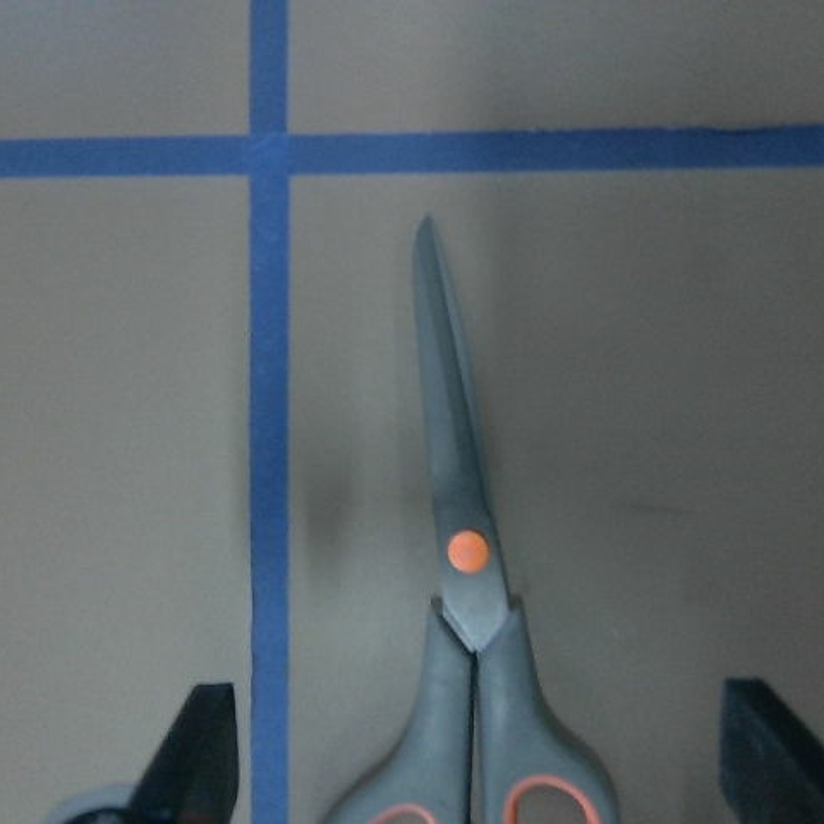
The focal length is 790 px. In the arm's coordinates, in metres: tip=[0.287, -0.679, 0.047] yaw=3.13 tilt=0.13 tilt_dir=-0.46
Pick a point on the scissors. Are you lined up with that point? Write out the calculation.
Scissors: at (462, 569)
Where the gripper would land: (479, 642)
Offset right in the image ≈ -0.004 m
Offset up in the image ≈ 0.018 m
Image right, in the arm's axes = (cos(yaw), sin(yaw)) = (cos(3.13), sin(3.13)) = (-1.000, 0.012)
Image up, in the arm's axes = (-sin(yaw), cos(yaw)) = (-0.012, -1.000)
Move = offset right × image right + offset up × image up = -0.004 × (-1.000, 0.012) + 0.018 × (-0.012, -1.000) = (0.004, -0.018) m
Goal = tip + move = (0.287, -0.679) + (0.004, -0.018) = (0.291, -0.697) m
Distance to move = √(0.004² + (-0.018)²) = 0.018 m
Lined up (within 0.02 m)? 0.018 < 0.02, so yes
